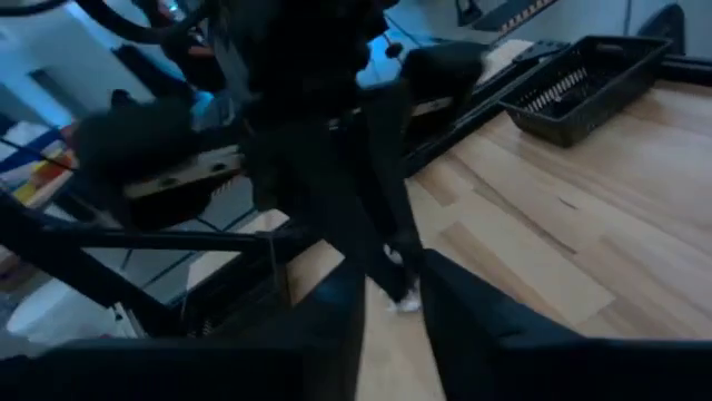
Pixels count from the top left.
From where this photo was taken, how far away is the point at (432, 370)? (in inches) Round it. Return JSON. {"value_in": 12}
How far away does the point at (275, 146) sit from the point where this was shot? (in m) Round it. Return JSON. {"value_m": 0.14}
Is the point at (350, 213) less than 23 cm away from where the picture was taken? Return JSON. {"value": true}
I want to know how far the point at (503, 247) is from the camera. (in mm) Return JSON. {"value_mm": 372}
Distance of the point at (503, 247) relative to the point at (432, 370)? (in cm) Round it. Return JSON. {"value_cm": 14}
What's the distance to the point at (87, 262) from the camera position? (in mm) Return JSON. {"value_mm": 449}
